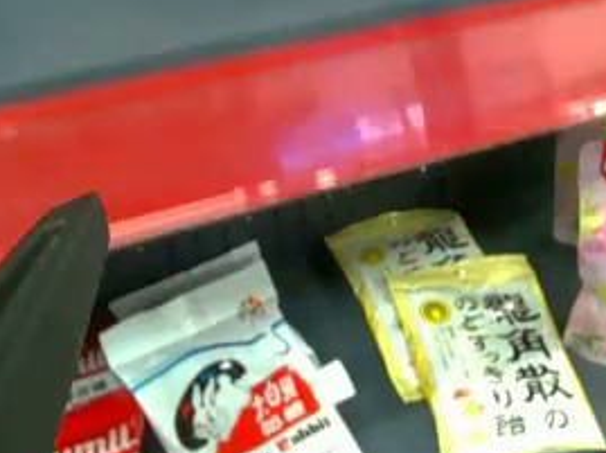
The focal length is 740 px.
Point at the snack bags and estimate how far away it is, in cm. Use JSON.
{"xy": [492, 357], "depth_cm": 59.1}
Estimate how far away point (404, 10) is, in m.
0.207
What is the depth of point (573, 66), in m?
0.224
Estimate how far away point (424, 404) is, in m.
0.588
